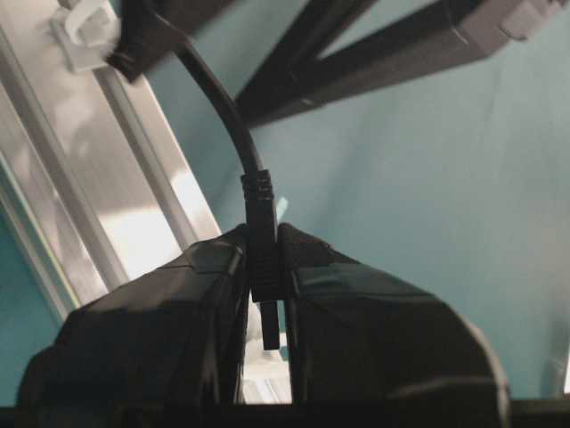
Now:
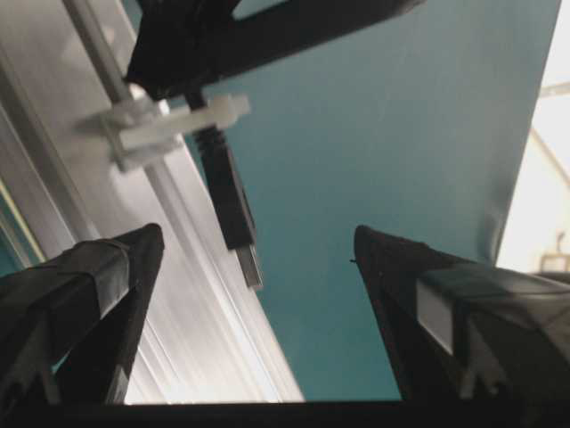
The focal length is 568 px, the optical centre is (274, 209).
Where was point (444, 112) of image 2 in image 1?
[499, 269]
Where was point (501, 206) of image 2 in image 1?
[562, 352]
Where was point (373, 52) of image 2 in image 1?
[430, 224]
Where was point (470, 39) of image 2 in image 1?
[517, 196]
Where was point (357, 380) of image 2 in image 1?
out of view
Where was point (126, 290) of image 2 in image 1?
on the gripper
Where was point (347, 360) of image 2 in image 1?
out of view
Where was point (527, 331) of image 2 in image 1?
on the gripper
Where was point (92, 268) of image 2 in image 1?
on the gripper
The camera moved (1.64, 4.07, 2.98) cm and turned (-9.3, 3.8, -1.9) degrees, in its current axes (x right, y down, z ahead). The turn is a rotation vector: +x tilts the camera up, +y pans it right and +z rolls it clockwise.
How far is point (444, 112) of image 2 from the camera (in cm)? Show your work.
Same point in image 1: (499, 269)
Lens distortion: small
Without the rotation = (499, 269) rotated by (9.3, -3.8, 1.9) degrees = (455, 183)
Shift in y = 183 - 112 = 71 px
Pixels from centre = 183 - 209 = -26 px
Depth = (focal length * move down - pixels from centre * move ahead) / shift = (568 * 4.07 - (-26) * 2.98) / 71 = (2311.76 - (-77.48)) / 71 = 2389.24 / 71 = 33.7 cm
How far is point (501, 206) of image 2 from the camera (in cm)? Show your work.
Same point in image 1: (562, 352)
Lens distortion: small
Without the rotation = (562, 352) rotated by (9.3, -3.8, 1.9) degrees = (506, 262)
Shift in y = 262 - 206 = 56 px
Pixels from centre = 262 - 209 = 53 px
Depth = (focal length * move down - pixels from centre * move ahead) / shift = (568 * 4.07 - 53 * 2.98) / 56 = (2311.76 - 157.94) / 56 = 2153.82 / 56 = 38.5 cm
